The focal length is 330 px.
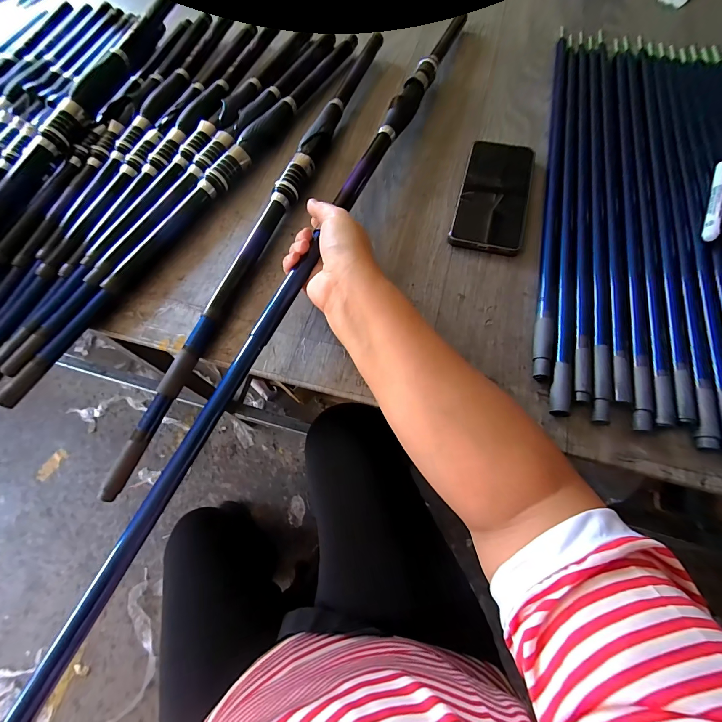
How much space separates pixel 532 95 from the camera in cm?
45.6

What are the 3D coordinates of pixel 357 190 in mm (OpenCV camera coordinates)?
(-4, -184, 352)

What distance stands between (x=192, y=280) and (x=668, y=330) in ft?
1.530

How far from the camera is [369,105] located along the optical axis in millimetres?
470

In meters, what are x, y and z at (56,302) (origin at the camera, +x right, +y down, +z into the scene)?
(-0.307, -0.059, 0.327)

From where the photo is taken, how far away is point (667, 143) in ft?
1.290

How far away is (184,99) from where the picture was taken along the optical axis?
17.90 inches

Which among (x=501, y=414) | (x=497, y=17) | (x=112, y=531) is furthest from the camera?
(x=112, y=531)

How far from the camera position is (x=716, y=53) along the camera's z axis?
0.464 metres

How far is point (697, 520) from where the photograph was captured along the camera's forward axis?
0.805m

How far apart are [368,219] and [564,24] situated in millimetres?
515

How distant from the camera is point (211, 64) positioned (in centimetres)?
49.5

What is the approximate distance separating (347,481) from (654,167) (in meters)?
0.527

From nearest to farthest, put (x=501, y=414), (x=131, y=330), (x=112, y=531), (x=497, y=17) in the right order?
(x=501, y=414) < (x=131, y=330) < (x=497, y=17) < (x=112, y=531)

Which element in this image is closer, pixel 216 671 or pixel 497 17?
pixel 216 671

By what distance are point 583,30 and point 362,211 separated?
515 mm

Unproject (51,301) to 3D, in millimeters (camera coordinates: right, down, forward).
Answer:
(-313, -61, 329)

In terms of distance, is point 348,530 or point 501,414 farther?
point 348,530

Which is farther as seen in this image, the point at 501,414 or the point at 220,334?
the point at 220,334

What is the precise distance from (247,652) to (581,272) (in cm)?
65.0

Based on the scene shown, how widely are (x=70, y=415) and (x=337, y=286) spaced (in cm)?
137.6

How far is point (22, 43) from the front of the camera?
53.6cm

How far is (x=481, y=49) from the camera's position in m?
0.502
